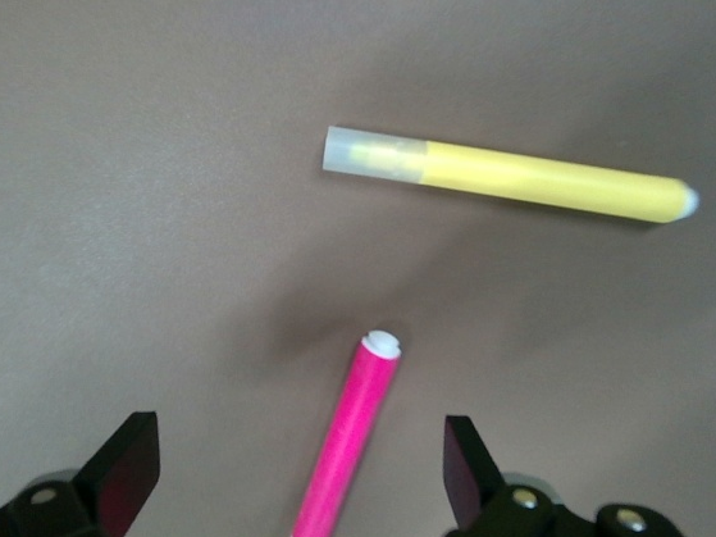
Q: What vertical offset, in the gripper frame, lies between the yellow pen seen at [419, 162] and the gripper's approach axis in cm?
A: 8.8 up
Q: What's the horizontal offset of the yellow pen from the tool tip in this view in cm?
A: 3.9 to the right
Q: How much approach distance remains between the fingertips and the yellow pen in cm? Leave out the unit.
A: 1.9
